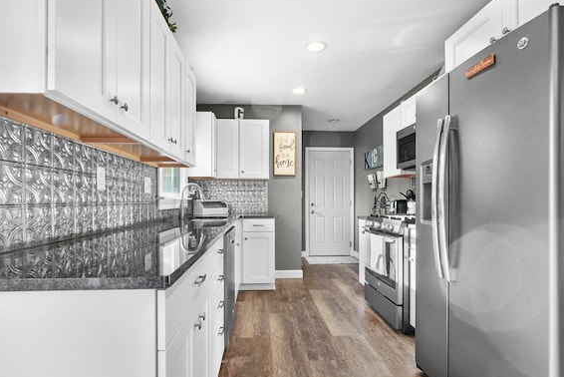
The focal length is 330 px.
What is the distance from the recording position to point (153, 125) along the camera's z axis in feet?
5.48

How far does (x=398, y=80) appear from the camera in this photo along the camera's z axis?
12.1 feet

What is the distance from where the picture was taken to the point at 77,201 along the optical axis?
1.55 m

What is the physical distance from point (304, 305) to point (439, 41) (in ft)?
8.91

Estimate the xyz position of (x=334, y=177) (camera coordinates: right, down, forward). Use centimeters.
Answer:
(100, -22, 626)

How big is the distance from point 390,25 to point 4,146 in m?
2.52

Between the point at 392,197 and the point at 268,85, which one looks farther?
the point at 392,197

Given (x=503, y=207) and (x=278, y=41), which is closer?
(x=503, y=207)

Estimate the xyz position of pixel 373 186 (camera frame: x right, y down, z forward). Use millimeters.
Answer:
(1446, -36, 5195)

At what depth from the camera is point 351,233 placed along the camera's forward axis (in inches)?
245

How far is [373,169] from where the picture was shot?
17.3 feet

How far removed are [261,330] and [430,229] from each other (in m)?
1.60

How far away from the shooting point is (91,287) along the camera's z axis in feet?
2.53

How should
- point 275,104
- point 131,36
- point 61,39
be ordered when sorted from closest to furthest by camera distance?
point 61,39, point 131,36, point 275,104

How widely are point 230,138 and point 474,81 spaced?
3.14 m

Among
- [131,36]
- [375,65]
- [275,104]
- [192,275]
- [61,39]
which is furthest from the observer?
[275,104]

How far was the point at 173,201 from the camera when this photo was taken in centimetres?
332

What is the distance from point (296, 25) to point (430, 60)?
57.3 inches

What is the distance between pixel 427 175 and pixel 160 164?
79.1 inches

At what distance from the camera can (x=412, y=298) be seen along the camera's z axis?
259cm

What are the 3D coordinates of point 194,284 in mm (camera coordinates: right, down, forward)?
(-321, 355, 1183)

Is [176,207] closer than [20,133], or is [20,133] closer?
[20,133]

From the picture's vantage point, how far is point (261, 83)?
3739 millimetres
